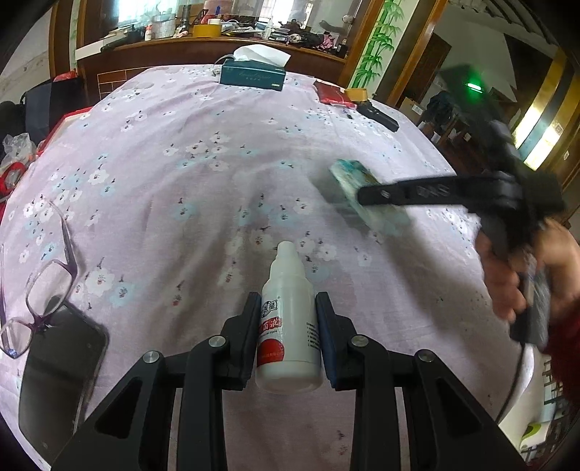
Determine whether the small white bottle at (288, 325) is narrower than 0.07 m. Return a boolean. True
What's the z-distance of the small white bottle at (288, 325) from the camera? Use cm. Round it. 9 cm.
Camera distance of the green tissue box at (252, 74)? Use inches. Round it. 15 in.
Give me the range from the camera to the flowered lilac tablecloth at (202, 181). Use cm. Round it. 22 cm.
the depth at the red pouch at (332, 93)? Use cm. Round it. 47 cm.
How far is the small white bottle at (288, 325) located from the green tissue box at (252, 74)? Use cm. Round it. 51 cm.
